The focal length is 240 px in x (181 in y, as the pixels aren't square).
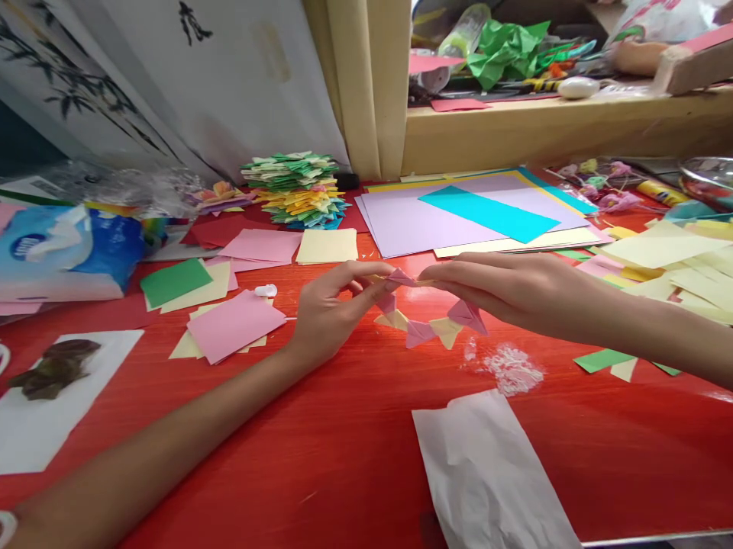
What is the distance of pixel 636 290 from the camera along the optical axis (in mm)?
232

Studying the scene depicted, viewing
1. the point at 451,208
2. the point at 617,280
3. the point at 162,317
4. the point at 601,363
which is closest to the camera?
the point at 601,363

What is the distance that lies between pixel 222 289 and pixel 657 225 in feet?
1.788

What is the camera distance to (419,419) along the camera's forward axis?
174 millimetres

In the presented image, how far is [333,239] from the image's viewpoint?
0.352 meters

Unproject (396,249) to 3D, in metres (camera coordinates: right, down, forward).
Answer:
(0.042, -0.045, 0.328)

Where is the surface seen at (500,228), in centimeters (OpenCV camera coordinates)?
(19.1, -8.7, 33.0)

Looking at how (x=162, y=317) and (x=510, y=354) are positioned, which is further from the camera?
(x=162, y=317)

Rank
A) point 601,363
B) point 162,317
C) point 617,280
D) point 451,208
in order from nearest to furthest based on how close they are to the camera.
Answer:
point 601,363 → point 617,280 → point 162,317 → point 451,208

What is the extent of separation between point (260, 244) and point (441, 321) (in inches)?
11.27

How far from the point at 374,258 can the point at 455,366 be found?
0.634 feet

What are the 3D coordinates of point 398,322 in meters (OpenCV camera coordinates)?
(0.030, 0.060, 0.220)

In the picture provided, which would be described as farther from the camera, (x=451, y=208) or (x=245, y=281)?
(x=451, y=208)

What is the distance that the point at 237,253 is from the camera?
13.81 inches

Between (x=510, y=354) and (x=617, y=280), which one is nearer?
(x=510, y=354)

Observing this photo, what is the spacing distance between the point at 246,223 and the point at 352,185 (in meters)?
0.212

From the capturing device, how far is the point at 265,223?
1.307 feet

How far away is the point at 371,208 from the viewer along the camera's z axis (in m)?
0.405

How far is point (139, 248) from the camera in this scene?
13.77 inches

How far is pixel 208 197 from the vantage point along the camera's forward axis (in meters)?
0.425

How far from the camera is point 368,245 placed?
0.344 metres

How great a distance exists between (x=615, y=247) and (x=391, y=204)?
0.317 meters

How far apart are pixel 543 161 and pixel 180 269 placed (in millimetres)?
676
